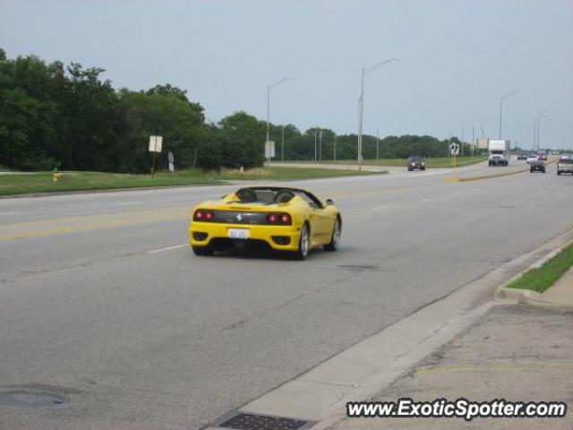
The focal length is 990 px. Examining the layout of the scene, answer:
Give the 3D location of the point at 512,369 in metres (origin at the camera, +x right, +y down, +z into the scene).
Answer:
(1.82, 1.24, 7.98)

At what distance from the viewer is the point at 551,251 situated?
19.1m

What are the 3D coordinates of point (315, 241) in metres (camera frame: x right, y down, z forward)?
(0.50, 0.45, 17.09)

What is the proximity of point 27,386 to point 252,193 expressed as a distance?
32.5 ft

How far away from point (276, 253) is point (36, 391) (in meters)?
10.1

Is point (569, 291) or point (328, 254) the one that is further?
point (328, 254)

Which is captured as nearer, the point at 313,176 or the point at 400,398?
the point at 400,398

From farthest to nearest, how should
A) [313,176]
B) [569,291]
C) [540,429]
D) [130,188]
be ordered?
[313,176]
[130,188]
[569,291]
[540,429]

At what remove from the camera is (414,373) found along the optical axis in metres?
8.00

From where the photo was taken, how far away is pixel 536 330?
982 centimetres

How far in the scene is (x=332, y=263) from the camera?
52.7ft

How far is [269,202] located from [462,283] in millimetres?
4074

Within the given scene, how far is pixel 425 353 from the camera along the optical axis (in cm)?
909

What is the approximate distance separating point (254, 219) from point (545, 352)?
791 centimetres

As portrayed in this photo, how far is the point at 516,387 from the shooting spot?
24.0 ft

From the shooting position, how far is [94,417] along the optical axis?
21.6 feet

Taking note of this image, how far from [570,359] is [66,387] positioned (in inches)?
162

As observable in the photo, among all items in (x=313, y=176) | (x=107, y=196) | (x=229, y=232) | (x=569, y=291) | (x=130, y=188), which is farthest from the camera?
(x=313, y=176)

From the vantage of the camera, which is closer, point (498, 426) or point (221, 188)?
point (498, 426)

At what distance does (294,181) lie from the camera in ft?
207

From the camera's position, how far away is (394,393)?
7.23 metres

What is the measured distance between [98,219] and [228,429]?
18.6 meters

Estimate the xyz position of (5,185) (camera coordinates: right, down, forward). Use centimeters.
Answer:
(-1209, -125, 4278)
